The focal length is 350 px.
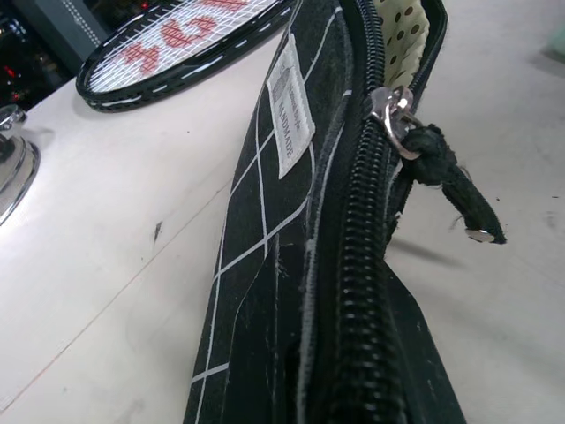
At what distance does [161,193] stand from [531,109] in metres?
0.210

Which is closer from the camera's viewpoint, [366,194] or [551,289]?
[366,194]

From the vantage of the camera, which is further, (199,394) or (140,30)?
(140,30)

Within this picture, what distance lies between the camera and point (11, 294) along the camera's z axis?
221 mm

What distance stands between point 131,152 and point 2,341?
156 millimetres

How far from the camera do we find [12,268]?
24.2 cm

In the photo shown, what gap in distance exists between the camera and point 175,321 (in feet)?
0.524

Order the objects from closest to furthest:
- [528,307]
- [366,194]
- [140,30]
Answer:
[366,194], [528,307], [140,30]

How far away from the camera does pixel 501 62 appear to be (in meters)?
0.184

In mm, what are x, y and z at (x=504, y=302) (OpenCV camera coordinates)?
(74, 30, 114)

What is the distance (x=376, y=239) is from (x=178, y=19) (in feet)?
1.447

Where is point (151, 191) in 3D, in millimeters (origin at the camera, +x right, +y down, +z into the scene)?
(-89, -15, 235)

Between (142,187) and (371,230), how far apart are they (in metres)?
0.214

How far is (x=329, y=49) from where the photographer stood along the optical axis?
10.5 cm

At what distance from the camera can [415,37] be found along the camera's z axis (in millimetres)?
98

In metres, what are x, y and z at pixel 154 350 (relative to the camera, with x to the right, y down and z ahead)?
(-0.057, 0.061, 0.154)

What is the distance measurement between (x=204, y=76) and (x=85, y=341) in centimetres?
23.6

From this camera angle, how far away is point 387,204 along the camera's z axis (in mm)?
68

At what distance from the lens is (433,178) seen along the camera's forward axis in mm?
75

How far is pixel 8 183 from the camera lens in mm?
276

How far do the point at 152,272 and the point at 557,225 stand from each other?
18.2 cm

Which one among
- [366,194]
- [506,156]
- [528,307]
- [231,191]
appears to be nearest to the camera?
[366,194]

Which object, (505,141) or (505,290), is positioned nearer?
(505,290)
